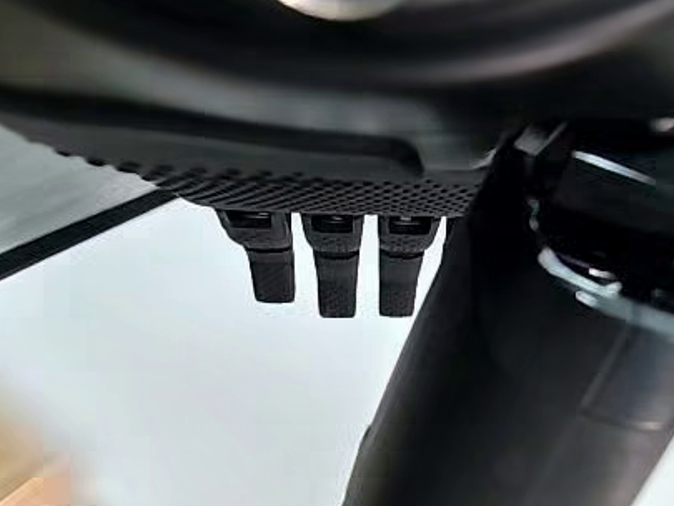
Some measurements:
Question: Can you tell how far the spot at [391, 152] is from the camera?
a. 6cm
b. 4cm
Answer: a

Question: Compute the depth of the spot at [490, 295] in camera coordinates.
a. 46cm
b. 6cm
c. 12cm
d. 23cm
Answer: b

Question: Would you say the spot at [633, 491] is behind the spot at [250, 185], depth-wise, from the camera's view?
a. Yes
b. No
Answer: b

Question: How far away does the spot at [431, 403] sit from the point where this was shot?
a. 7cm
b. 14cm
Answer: a

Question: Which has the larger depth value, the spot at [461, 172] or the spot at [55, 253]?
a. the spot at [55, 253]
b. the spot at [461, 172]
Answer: a

